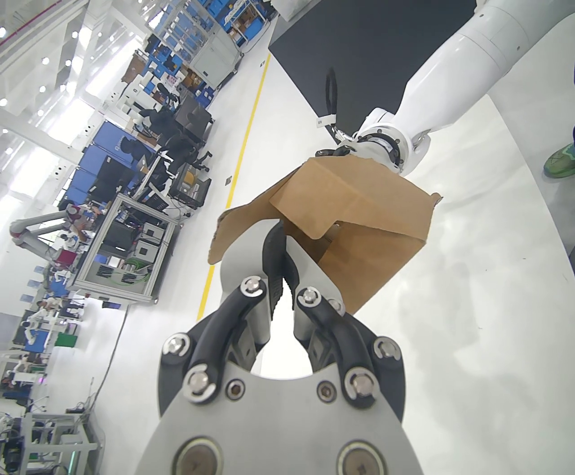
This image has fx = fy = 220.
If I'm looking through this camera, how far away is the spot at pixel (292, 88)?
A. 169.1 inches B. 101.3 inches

B

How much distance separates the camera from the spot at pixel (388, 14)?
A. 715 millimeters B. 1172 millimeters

A

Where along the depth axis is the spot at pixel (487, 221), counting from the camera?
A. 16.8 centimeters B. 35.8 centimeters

B

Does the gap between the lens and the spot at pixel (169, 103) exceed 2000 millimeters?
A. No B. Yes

B

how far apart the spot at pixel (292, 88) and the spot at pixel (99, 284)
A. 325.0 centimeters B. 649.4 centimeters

A

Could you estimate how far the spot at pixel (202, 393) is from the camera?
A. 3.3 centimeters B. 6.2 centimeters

B

